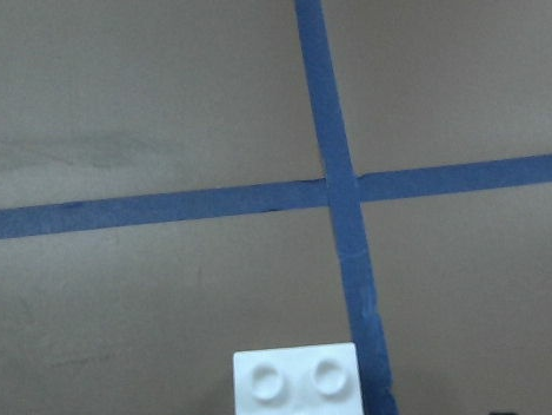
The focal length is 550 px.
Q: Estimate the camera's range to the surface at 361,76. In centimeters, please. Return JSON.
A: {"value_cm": 20}
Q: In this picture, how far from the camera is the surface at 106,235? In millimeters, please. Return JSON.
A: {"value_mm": 175}
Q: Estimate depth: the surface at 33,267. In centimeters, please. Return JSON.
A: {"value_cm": 17}
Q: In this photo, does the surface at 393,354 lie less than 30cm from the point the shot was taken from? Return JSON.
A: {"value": true}
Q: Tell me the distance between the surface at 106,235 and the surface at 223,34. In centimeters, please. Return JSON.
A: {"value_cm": 9}
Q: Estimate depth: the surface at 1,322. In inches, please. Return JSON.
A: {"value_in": 6}
